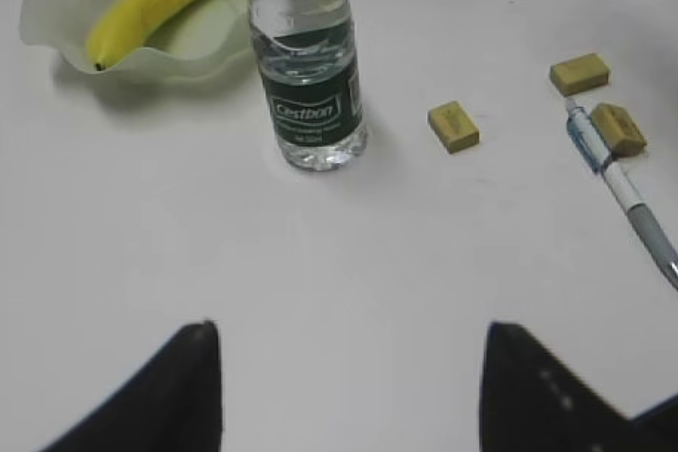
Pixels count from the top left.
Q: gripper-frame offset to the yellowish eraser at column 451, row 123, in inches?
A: The hand-frame displacement from the fingertips to the yellowish eraser at column 451, row 123 is 2.8 in to the right, 2.3 in down and 13.7 in forward.
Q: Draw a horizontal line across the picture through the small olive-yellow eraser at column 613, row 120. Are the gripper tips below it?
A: Yes.
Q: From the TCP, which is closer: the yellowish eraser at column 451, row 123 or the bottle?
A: The bottle is the nearer one.
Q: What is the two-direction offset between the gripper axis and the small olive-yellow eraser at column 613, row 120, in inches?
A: Go 6.5 in to the right and 2.0 in down.
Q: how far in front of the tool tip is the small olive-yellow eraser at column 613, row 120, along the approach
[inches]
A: Around 12.9 in to go.
